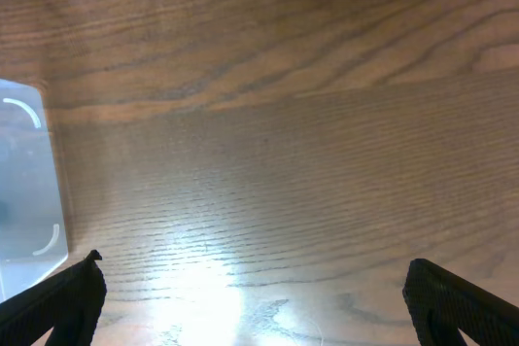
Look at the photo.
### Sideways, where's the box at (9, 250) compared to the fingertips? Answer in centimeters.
It comes to 23.5 centimetres to the left.

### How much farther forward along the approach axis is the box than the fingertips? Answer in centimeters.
16.8 centimetres from the fingertips.

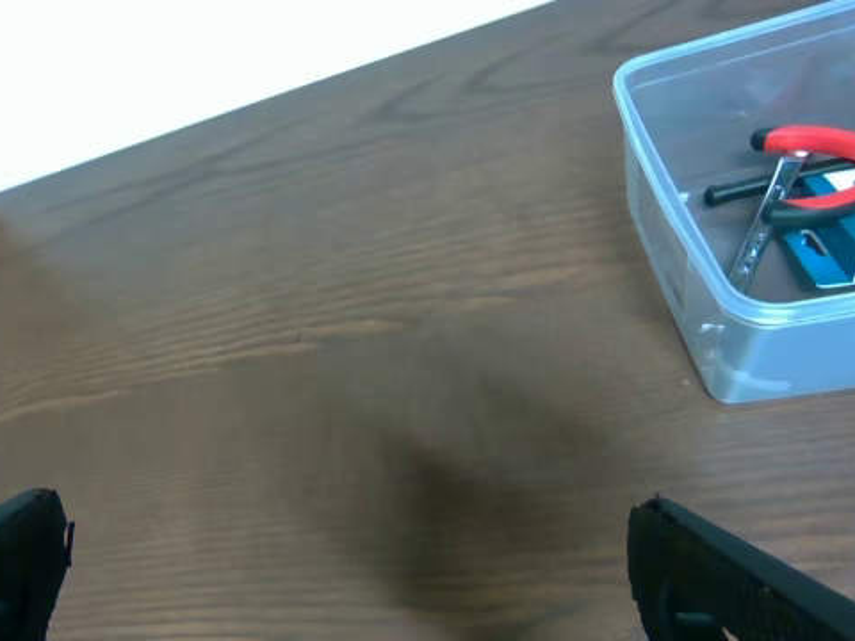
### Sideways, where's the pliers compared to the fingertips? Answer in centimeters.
It comes to 23.4 centimetres to the right.

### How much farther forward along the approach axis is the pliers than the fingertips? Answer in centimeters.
22.2 centimetres from the fingertips.

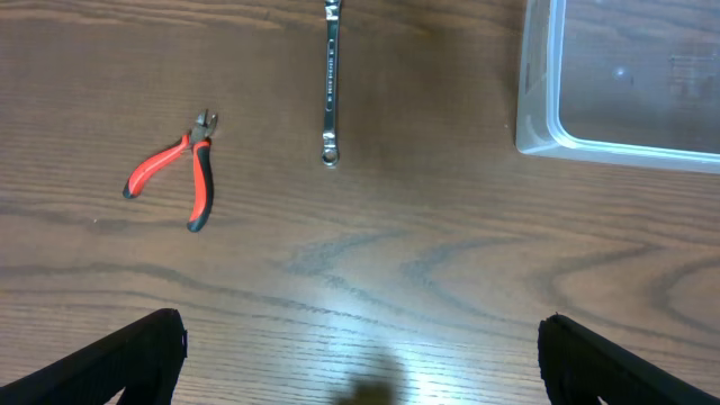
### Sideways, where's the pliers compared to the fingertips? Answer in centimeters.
It comes to 15.4 centimetres to the left.

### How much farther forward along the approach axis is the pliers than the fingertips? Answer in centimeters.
25.6 centimetres from the fingertips.

